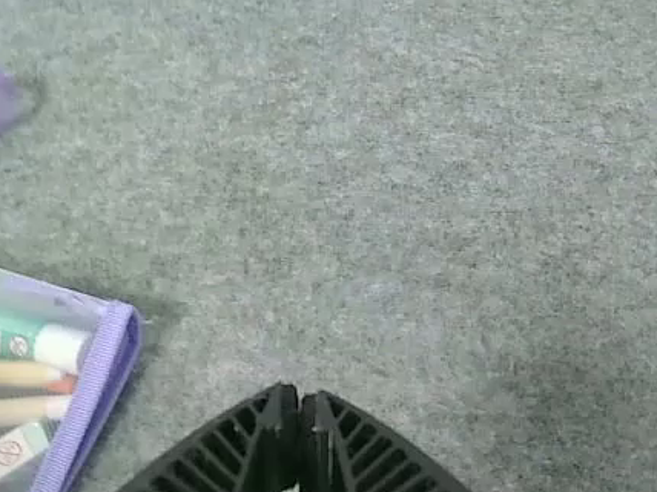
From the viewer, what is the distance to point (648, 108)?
376 millimetres

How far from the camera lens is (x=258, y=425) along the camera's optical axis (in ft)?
0.38

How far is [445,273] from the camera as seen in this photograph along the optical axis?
0.33 m

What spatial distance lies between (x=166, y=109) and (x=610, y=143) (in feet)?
0.79

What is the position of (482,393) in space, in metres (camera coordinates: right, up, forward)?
(0.067, -0.064, 0.296)

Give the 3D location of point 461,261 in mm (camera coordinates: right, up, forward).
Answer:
(64, -7, 332)

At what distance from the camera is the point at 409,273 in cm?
33.0

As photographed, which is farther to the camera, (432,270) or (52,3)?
(52,3)

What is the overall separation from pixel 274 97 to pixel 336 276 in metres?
0.12

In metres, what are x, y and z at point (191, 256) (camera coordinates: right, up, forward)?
(-0.067, -0.005, 0.342)

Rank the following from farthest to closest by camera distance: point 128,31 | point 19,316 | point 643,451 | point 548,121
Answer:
1. point 128,31
2. point 548,121
3. point 19,316
4. point 643,451

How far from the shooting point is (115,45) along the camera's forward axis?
0.42m

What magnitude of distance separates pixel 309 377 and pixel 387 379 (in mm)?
35

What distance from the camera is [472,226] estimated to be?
0.34 metres

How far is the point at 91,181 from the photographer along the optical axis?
36.8 centimetres

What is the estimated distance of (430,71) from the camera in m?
0.40

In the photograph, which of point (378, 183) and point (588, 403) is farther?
point (378, 183)

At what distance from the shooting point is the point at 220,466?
104 mm

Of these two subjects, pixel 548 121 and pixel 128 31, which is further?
pixel 128 31

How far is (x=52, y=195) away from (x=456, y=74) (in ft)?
0.74

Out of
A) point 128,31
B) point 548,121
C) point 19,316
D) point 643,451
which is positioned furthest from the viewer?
point 128,31

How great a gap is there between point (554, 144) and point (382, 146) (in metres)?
0.09
